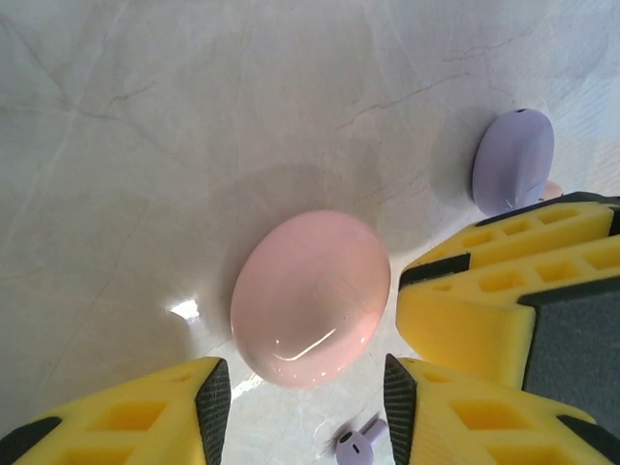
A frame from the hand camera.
So which is further, the spot at pixel (309, 324) or the spot at pixel (366, 351)? Reply in plain English.
That's the spot at pixel (366, 351).
Camera distance of the spot at pixel (582, 296)? In centimetres, please. Reply in plain English.
That's 7.6 centimeters.
How far away does the spot at pixel (612, 153) sit from the point where this was shot? In centimetres, please. Reply in plain English.
The spot at pixel (612, 153) sits about 34.7 centimeters away.
Depth estimate for the spot at pixel (171, 172), please. In centimetres, please. Reply in plain English.
It's about 8.0 centimeters away.
